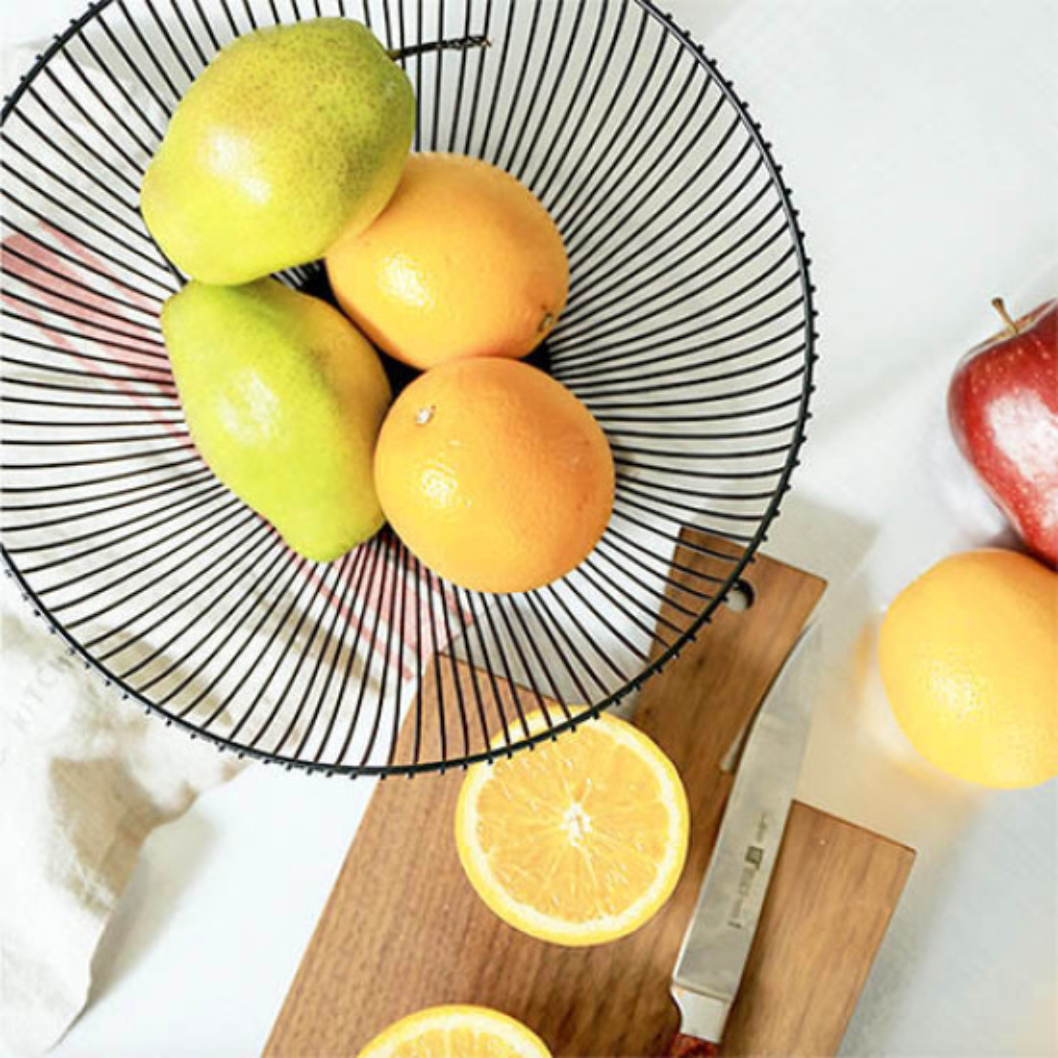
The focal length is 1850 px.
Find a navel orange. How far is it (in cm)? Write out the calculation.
Pixel: (454, 266)
Edges: (331, 283), (564, 251)
Size in pixels = √((564 - 331)² + (283 - 251)²) = 235 px
True size ≈ 7.3 cm
Distance = focal length × true size / size in pixels = 1850 × 7.3 / 235 = 57.5 cm
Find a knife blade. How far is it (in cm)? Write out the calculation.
Pixel: (745, 851)
Edges: (687, 1051), (814, 624)
Size in pixels = √((814 - 687)² + (1051 - 624)²) = 445 px
True size ≈ 15.3 cm
Distance = focal length × true size / size in pixels = 1850 × 15.3 / 445 = 63.6 cm
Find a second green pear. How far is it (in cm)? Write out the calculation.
Pixel: (281, 406)
Edges: (202, 283), (358, 543)
Size in pixels = √((358 - 202)² + (543 - 283)²) = 303 px
True size ≈ 9.4 cm
Distance = focal length × true size / size in pixels = 1850 × 9.4 / 303 = 57.4 cm
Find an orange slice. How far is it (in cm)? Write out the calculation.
Pixel: (576, 833)
Edges: (468, 876), (681, 791)
Size in pixels = √((681 - 468)² + (876 - 791)²) = 229 px
True size ≈ 7.7 cm
Distance = focal length × true size / size in pixels = 1850 × 7.7 / 229 = 62.2 cm
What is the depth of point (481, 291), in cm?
57.2
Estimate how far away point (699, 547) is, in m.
0.656
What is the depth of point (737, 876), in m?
0.636
